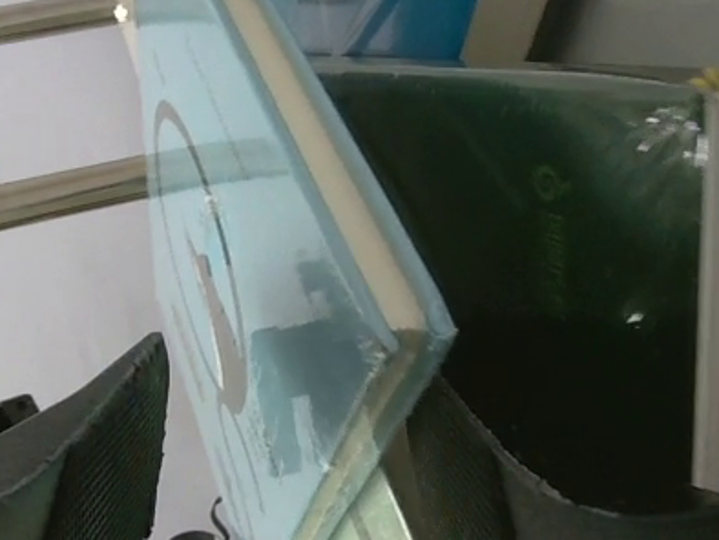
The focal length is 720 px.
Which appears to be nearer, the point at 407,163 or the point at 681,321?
the point at 681,321

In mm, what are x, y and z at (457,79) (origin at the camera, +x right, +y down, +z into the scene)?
(16, -32, 119)

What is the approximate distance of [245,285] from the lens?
15.3 cm

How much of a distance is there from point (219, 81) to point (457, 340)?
0.217 feet

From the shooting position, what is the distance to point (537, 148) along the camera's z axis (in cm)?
10.5

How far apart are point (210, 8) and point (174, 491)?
0.81 metres

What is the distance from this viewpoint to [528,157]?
0.11 metres

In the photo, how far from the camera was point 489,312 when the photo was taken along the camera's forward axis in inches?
4.92

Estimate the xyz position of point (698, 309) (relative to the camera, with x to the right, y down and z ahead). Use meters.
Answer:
(0.042, 0.005, 0.093)

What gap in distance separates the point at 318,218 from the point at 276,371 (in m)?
0.06

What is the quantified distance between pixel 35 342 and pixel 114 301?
9.6 centimetres

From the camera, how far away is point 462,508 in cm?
10.2

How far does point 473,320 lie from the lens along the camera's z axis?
0.425 ft

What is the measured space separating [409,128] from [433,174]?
1.0 centimetres

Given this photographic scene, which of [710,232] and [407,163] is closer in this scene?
[710,232]

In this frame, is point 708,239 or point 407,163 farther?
point 407,163

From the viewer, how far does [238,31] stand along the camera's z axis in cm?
12.2

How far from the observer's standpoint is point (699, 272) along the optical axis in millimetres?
91

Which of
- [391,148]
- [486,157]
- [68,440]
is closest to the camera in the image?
[68,440]

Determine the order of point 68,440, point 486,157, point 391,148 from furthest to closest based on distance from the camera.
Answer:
1. point 391,148
2. point 486,157
3. point 68,440

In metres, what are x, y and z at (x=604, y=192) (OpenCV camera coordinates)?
(0.032, -0.010, 0.097)

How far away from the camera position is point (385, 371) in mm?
100

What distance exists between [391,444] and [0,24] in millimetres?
420
